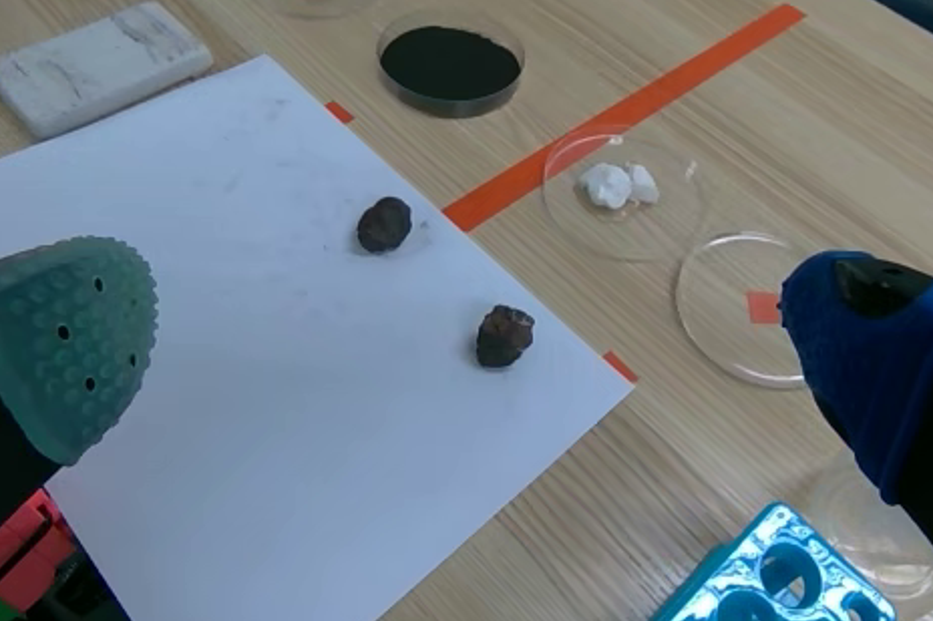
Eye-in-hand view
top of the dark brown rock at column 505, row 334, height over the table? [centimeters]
2.0 cm
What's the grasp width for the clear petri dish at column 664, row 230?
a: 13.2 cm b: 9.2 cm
b
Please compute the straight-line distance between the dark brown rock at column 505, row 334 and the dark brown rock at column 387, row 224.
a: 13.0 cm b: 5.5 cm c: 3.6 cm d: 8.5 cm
d
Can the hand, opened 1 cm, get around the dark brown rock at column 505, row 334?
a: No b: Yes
a
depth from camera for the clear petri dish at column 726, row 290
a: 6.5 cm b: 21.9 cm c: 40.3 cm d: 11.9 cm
c
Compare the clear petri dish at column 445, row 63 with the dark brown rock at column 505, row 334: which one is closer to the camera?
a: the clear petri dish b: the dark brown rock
b
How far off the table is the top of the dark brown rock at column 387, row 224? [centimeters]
1.7 cm
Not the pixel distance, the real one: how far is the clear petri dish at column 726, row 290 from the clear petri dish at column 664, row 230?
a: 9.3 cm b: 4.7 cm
b
